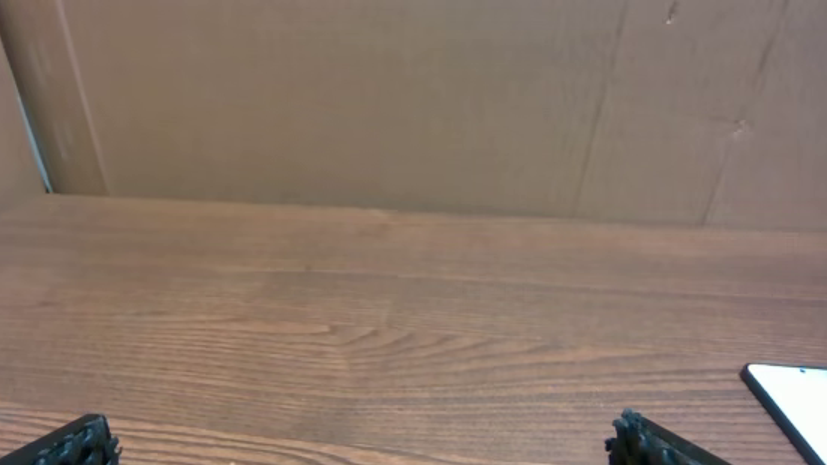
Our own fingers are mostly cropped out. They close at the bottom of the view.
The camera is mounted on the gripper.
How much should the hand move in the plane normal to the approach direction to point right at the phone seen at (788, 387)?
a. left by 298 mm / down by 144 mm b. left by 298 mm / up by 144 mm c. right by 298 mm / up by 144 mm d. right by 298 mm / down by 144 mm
d.
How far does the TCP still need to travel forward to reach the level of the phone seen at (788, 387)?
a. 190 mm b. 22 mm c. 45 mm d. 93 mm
a.
